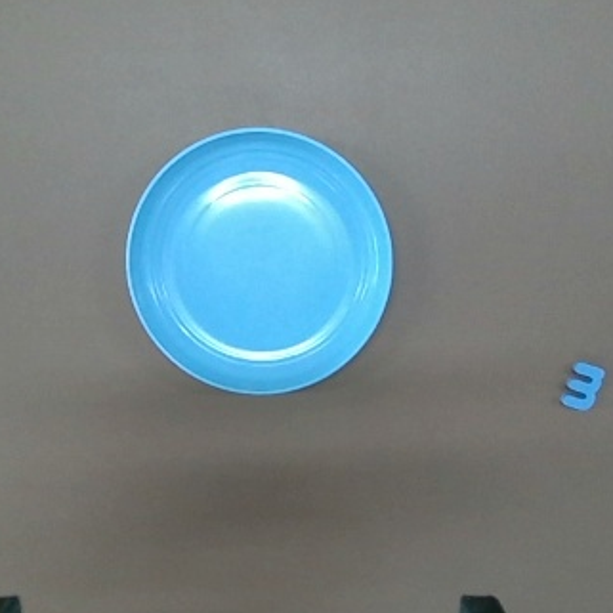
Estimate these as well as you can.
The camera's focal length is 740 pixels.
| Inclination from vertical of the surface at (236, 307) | 88° |
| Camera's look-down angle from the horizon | 83° |
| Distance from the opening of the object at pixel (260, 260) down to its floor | 18 mm |
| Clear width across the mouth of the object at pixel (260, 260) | 184 mm |
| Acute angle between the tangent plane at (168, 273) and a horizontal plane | 24° |
